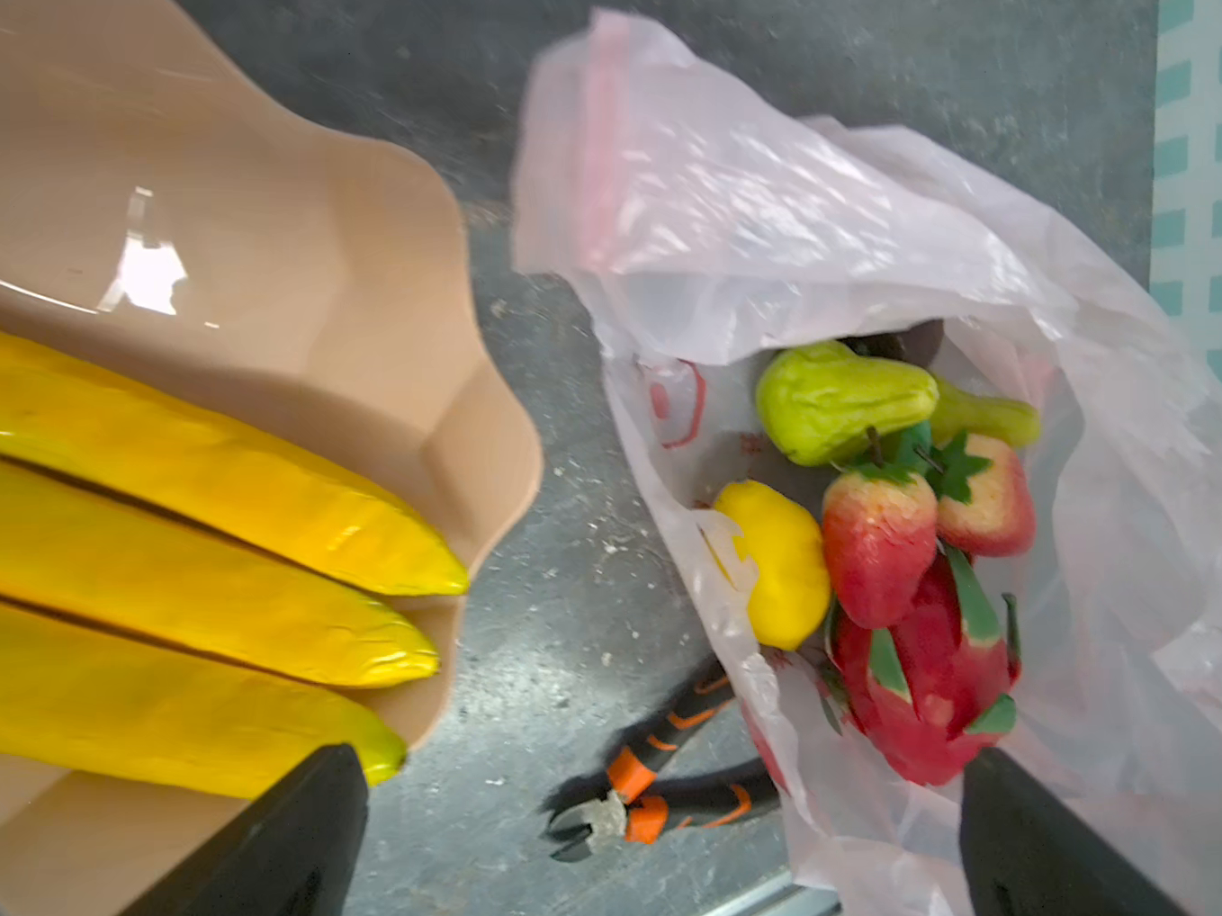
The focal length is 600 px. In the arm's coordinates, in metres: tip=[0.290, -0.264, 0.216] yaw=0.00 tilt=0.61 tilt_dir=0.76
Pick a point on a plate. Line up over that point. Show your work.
Plate: pixel (60, 155)
Going straight down, the gripper lands at: (474, 574)
Offset right in the picture ≈ -0.117 m
Offset up in the picture ≈ 0.130 m
Picture right, in the arm's axes = (cos(yaw), sin(yaw)) = (cos(0.00), sin(0.00)) = (1.000, 0.000)
Picture up, in the arm's axes = (-sin(yaw), cos(yaw)) = (0.000, 1.000)
Move = offset right · picture right + offset up · picture up = -0.117 · (1.000, 0.000) + 0.130 · (0.000, 1.000) = (-0.117, 0.130) m
Goal = tip + move = (0.290, -0.264) + (-0.117, 0.130) = (0.173, -0.134) m
Length of the move = √((-0.117)² + 0.130²) = 0.175 m
Lined up before the move (within 0.02 m)? 0.175 ≥ 0.02, so no
